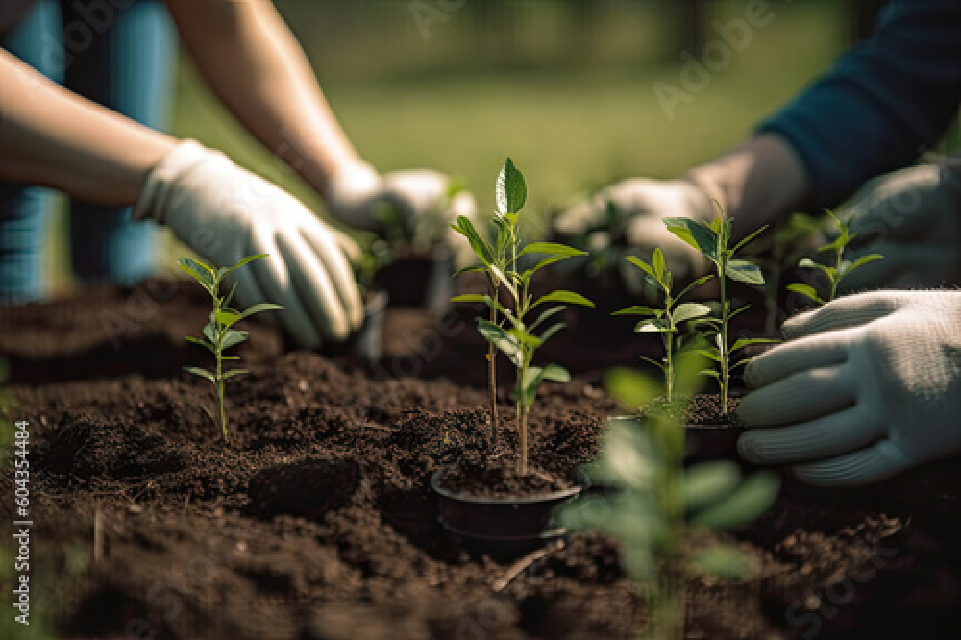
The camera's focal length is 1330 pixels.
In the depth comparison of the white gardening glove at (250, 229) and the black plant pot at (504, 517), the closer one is the black plant pot.
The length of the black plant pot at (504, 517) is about 0.084 m.
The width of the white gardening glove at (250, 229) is 0.093 m.
